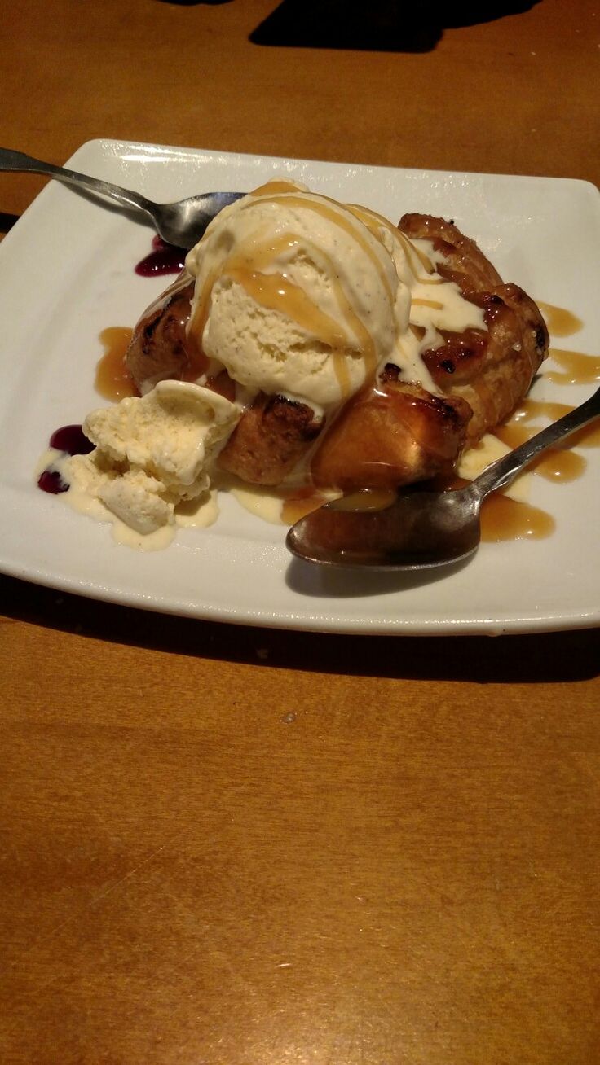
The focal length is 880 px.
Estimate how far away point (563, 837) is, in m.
0.228
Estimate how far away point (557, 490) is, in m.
0.280
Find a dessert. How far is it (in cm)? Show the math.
Pixel: (311, 359)
Edges: (68, 466), (519, 291)
Span in pixels = sqrt((519 - 68)^2 + (466 - 291)^2) = 484 px
Physical span ≈ 15.3 cm
Depth = focal length * physical span / span in pixels = 880 * 15.3 / 484 = 27.8 cm
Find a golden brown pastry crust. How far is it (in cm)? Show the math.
Pixel: (382, 409)
Edges: (139, 390), (545, 352)
Span in pixels = sqrt((545 - 139)^2 + (390 - 352)^2) = 408 px
Physical span ≈ 13.2 cm
Depth = focal length * physical span / span in pixels = 880 * 13.2 / 408 = 28.5 cm
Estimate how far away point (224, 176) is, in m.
0.390
